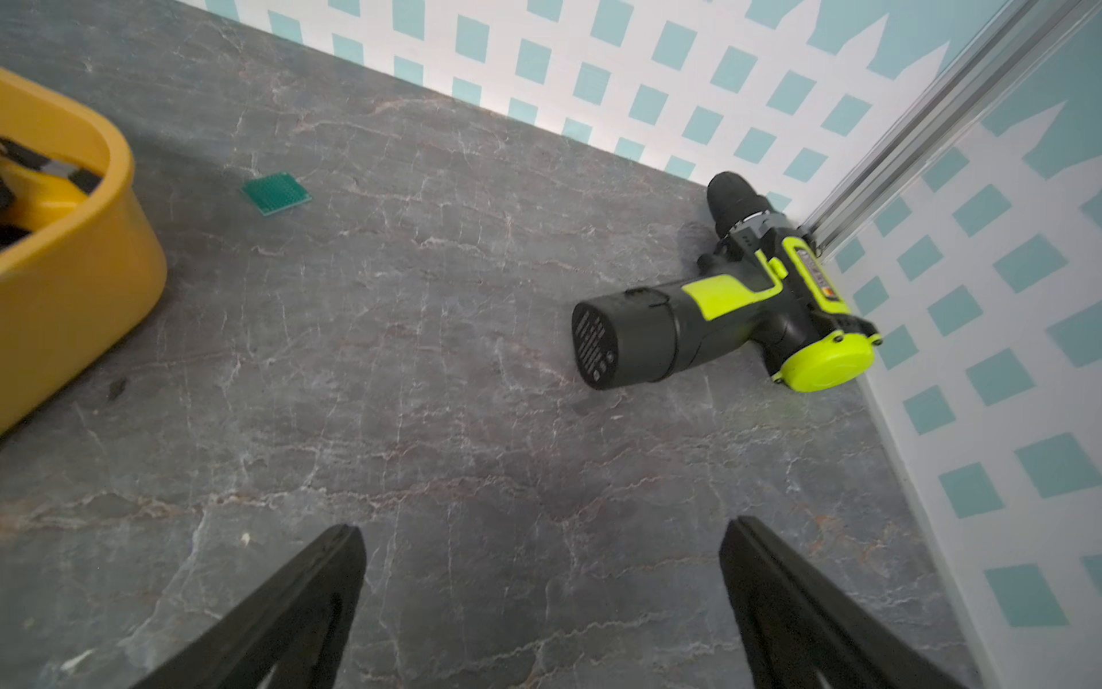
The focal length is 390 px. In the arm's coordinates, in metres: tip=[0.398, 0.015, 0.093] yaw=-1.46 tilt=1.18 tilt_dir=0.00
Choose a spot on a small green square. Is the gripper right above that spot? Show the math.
Small green square: at (273, 192)
Where the gripper would land: (491, 604)
Error right in the image ≈ -0.161 m
Error up in the image ≈ 0.198 m
Image right, in the arm's axes = (cos(yaw), sin(yaw)) = (cos(-1.46), sin(-1.46)) = (0.111, -0.994)
Image up, in the arm's axes = (-sin(yaw), cos(yaw)) = (0.994, 0.111)
Move = error right · image right + error up · image up = -0.161 · (0.111, -0.994) + 0.198 · (0.994, 0.111) = (0.179, 0.182) m
New position = tip + move = (0.398, 0.015) + (0.179, 0.182) = (0.577, 0.197) m
Distance to move = √(0.179² + 0.182²) = 0.255 m
Lined up (within 0.02 m)? 0.255 ≥ 0.02, so no
